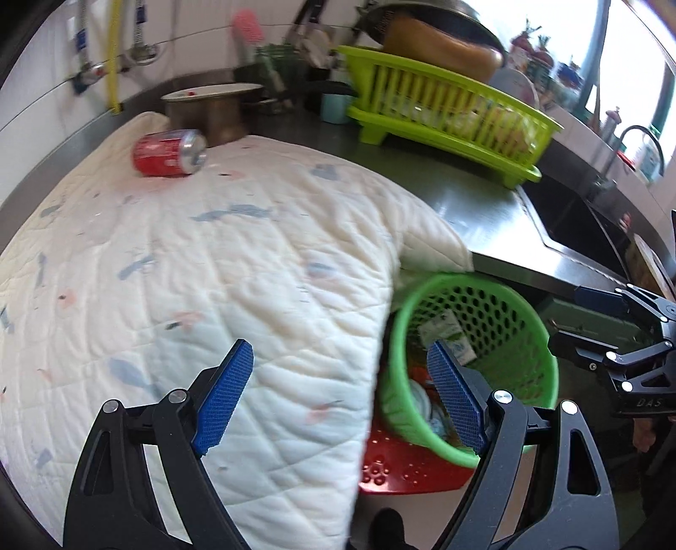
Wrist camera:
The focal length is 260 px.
> I'd like to know how much farther the spot at pixel (269, 89) is than the spot at pixel (267, 400) from where the camera is.
29.8 cm
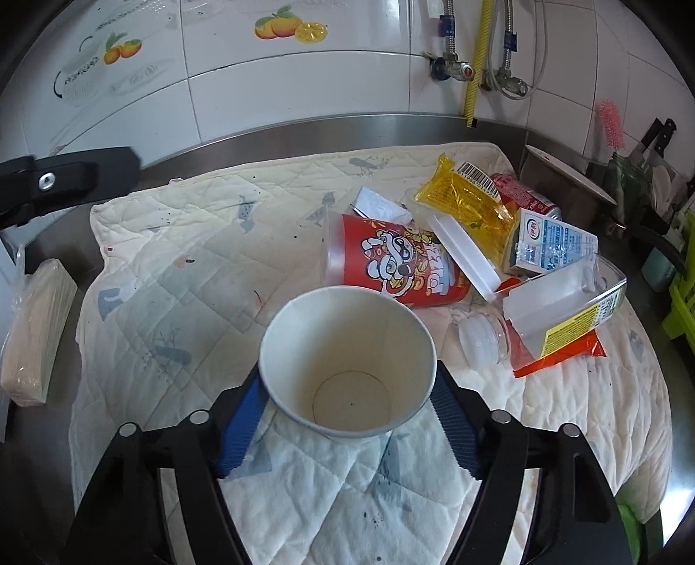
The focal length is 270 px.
> I'd like to know how much farther the spot at pixel (206, 98) is than the spot at pixel (236, 341) from where the camera is.
4.4 cm
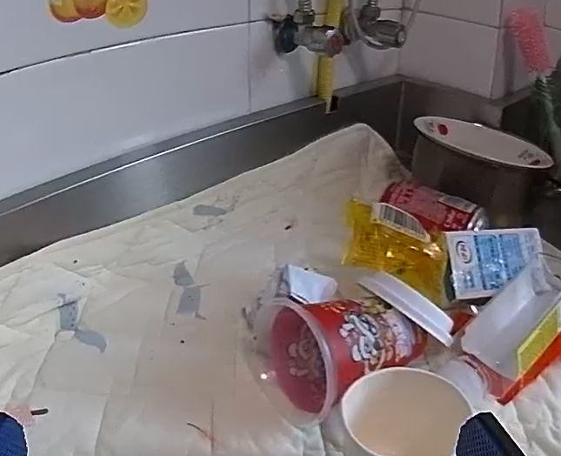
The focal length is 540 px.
> I'd like to know how much farther the spot at pixel (473, 89) is than the spot at pixel (196, 35) from where the camera is.
22.9 cm
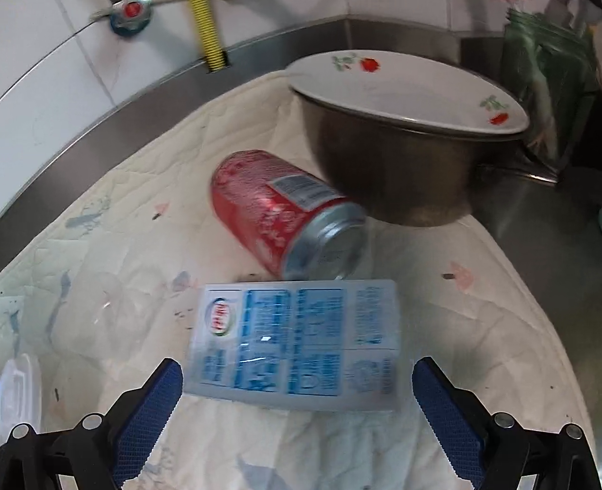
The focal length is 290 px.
> I'd like to know how much farther the spot at pixel (205, 44) is than the spot at pixel (507, 309) from where the camera is.
9.4 cm
